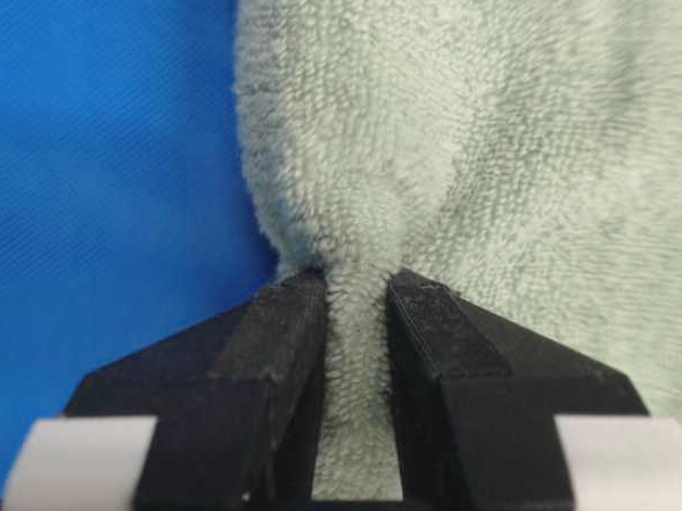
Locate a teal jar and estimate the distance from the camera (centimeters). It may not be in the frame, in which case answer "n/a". n/a
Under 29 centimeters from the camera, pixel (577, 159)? Yes.
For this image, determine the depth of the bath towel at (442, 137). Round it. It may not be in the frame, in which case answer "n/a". I'd estimate 14 centimeters.
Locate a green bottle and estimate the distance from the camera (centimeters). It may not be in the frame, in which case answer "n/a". n/a
